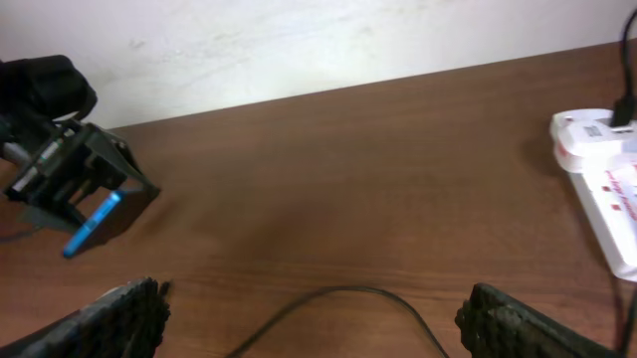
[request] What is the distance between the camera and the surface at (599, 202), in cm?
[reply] about 29.2 centimeters
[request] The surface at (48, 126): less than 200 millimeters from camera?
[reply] no
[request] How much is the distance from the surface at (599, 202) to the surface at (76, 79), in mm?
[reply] about 581 millimeters
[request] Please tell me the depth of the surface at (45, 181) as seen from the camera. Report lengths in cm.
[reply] about 33.7 centimeters
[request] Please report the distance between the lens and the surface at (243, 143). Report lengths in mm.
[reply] about 598 millimeters
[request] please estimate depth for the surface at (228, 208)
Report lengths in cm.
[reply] about 48.0 centimeters
